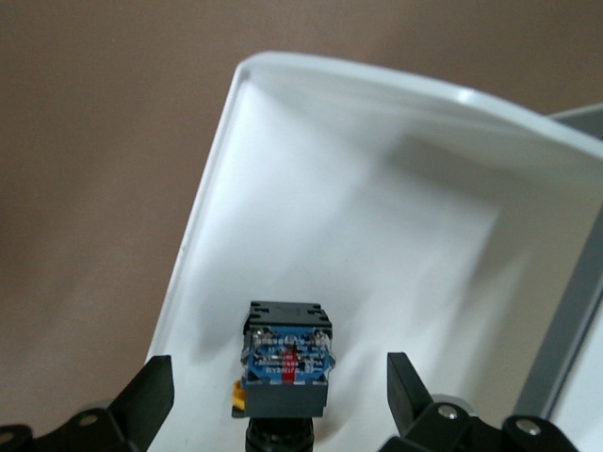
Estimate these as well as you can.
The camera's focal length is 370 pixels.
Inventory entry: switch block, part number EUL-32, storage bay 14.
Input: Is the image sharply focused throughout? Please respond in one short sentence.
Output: No, the image is somewhat soft and blurred.
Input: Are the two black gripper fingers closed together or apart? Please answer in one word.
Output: Apart
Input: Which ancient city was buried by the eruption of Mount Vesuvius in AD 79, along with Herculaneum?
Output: Pompeii
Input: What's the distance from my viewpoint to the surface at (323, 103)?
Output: Approximately 5.8 inches.
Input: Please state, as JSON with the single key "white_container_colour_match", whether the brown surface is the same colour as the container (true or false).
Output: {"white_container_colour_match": false}
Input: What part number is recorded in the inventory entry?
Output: EUL-32
